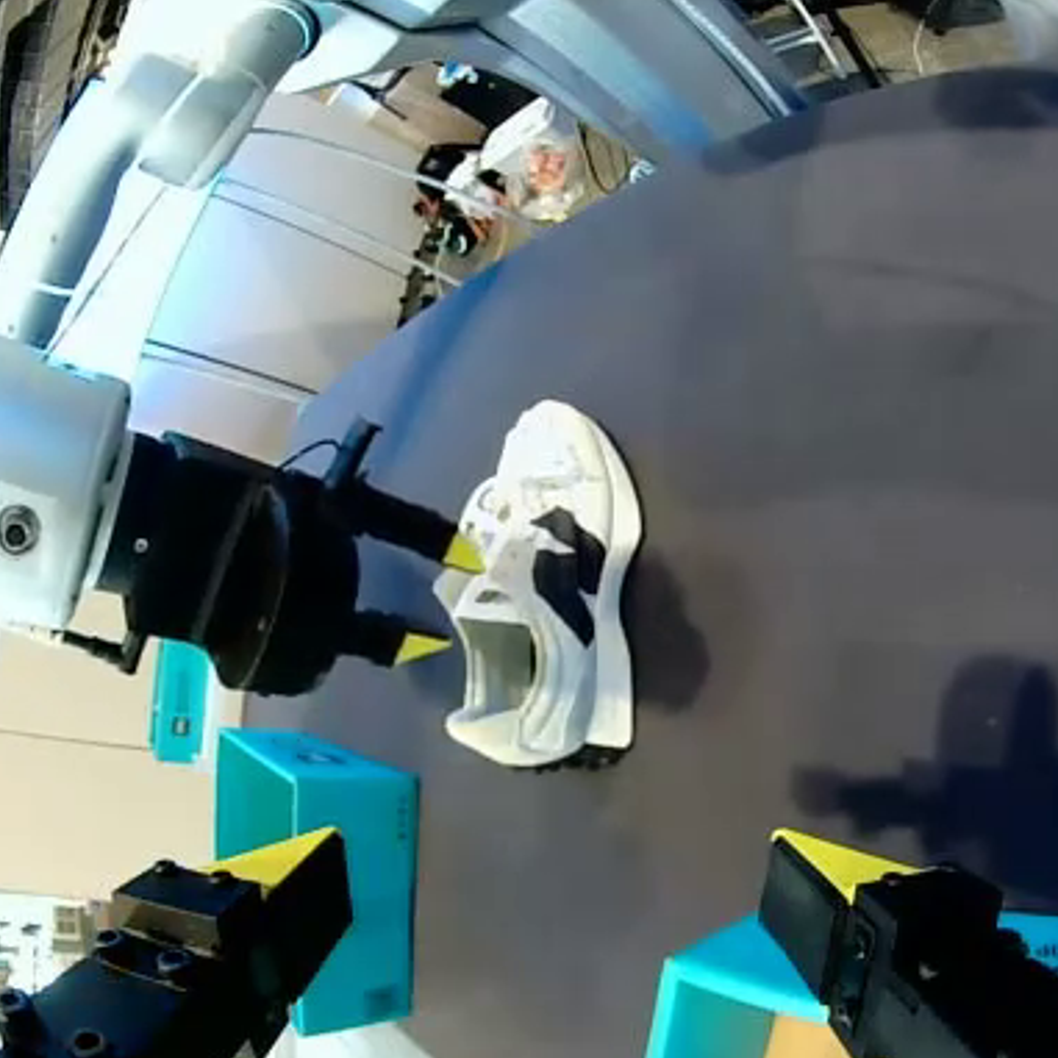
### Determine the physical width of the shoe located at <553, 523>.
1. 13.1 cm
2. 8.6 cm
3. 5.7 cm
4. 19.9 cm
1. 13.1 cm

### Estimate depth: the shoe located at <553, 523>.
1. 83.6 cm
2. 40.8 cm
2. 40.8 cm

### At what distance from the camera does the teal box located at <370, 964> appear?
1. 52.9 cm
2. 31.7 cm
1. 52.9 cm

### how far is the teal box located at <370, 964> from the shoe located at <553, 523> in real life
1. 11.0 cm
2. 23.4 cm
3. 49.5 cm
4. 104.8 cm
3. 49.5 cm

